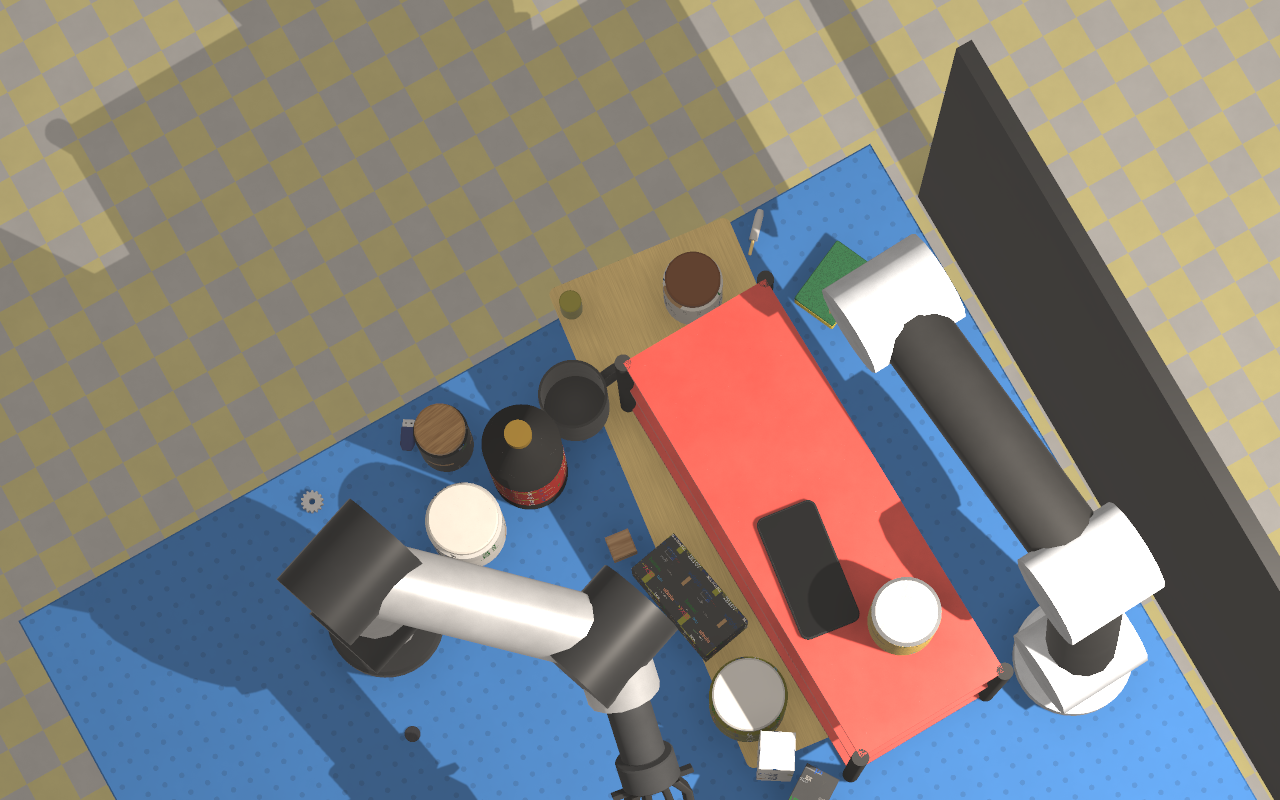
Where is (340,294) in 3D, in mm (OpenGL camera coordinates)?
(-397, 140, -5273)

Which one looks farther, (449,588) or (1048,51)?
(1048,51)

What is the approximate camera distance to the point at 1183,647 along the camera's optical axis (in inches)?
204.04

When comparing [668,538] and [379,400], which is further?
[379,400]

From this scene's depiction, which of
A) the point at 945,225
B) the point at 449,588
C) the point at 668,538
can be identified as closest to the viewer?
the point at 449,588

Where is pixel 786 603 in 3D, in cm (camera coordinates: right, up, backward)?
(15.8, -21.9, -429.0)

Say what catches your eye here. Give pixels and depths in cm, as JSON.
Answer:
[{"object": "phone", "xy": [808, 569], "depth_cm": 428.7}, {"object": "jar", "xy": [747, 698], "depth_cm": 443.6}]

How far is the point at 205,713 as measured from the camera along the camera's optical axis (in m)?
4.582

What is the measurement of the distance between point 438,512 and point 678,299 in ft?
1.197

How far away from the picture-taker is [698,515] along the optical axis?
459.6 cm

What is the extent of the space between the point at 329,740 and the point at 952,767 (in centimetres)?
71.6

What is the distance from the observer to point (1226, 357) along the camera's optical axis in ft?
17.192

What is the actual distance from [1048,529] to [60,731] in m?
1.659

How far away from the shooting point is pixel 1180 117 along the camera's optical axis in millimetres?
5290

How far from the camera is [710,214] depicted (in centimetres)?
528.1

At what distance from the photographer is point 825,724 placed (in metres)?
4.557

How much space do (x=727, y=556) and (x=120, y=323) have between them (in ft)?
3.547

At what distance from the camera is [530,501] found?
4540mm
